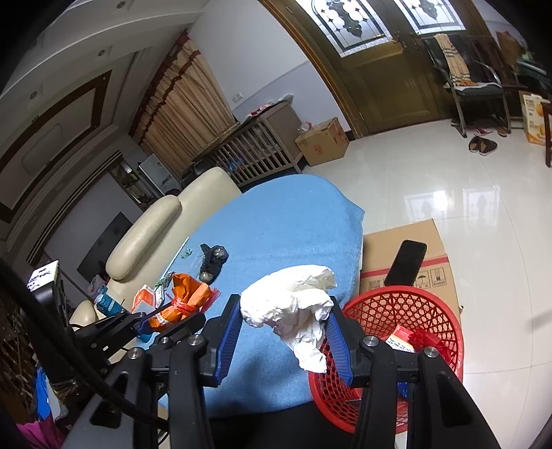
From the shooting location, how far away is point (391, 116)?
1.873 meters

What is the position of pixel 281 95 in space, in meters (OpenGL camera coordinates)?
(0.023, 1.862, -2.210)

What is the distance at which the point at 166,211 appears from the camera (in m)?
0.950

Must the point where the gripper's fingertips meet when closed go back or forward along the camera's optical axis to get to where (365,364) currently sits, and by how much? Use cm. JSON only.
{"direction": "back", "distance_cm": 6.3}

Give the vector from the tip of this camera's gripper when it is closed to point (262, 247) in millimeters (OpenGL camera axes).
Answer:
(-44, 26, -411)

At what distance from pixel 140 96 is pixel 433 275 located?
181.28 inches

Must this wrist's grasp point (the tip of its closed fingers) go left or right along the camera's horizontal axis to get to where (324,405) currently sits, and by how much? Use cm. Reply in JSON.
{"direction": "right", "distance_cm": 6.4}

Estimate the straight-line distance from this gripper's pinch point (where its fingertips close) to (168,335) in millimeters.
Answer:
107

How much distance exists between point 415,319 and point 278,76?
9.069 ft

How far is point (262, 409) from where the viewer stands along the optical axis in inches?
10.42

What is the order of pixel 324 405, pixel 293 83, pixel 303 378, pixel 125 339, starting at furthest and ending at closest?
pixel 293 83, pixel 303 378, pixel 324 405, pixel 125 339

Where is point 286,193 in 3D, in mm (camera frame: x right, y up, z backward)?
(25, 164, -691)

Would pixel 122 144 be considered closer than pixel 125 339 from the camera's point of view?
No

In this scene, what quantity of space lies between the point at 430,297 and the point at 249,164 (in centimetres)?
254.8

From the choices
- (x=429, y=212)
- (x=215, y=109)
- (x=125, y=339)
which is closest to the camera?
(x=125, y=339)

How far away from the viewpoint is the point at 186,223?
41.06 inches

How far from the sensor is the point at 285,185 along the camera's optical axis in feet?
2.480

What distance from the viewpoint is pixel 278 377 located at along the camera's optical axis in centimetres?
28.4

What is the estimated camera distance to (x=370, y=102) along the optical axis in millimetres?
1862

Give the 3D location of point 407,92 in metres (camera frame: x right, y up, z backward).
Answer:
(1.390, 1.643, -1.542)

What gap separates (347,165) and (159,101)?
3.377m

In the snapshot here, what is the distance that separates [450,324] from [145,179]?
5.143 metres

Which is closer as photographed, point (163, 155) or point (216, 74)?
point (216, 74)

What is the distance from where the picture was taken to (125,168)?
3551mm

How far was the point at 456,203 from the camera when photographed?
914 millimetres

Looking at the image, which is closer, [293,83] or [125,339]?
[125,339]

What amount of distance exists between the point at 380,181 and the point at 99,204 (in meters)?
4.802
